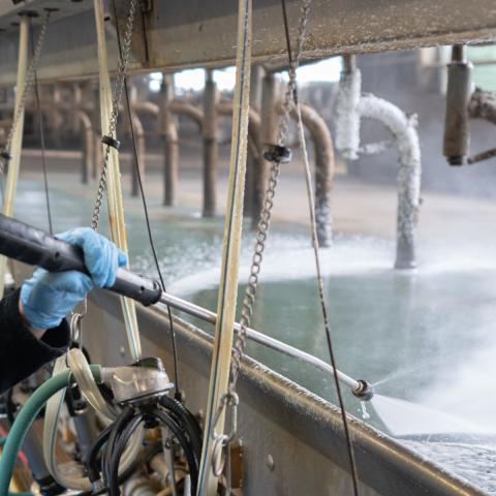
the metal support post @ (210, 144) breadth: 0.05 m
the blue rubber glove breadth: 0.10 m
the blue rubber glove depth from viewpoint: 1.61 m
